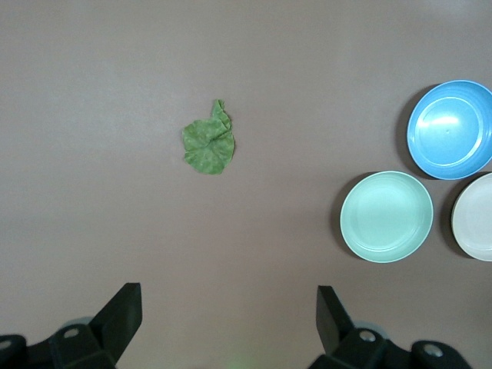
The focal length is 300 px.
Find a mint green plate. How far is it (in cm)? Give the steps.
Location: (386, 217)
Edge pixels: (340, 216), (433, 216)
Size in the image = 433 - 340 = 93 px
Physical size: about 19.6 cm
Depth = focal length * physical size / size in the image = 300 * 19.6 / 93 = 63.2 cm
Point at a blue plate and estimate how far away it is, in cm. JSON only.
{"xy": [450, 129], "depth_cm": 61.0}
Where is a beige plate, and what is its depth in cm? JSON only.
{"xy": [476, 219], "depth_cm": 63.9}
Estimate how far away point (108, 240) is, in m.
0.631
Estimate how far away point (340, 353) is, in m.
0.097
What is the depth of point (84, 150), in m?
0.602
